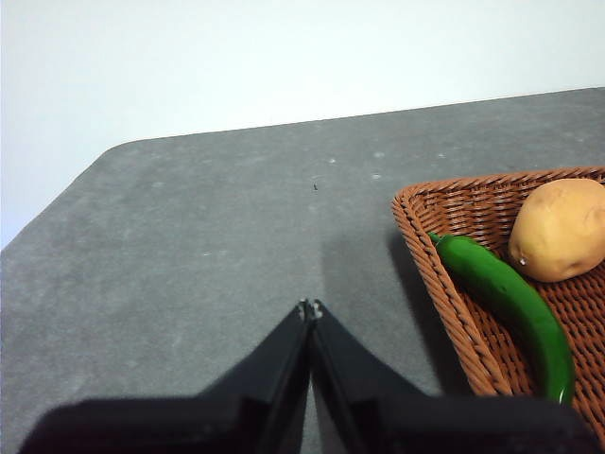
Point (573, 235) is 0.059 m above the work surface.
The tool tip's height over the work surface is 0.130 m.
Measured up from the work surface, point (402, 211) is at 0.060 m.
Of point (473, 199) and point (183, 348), point (183, 348) is lower.
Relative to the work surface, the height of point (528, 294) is 0.042 m.
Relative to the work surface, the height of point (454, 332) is 0.050 m.
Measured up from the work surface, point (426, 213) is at 0.045 m.
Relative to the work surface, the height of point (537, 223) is 0.062 m.
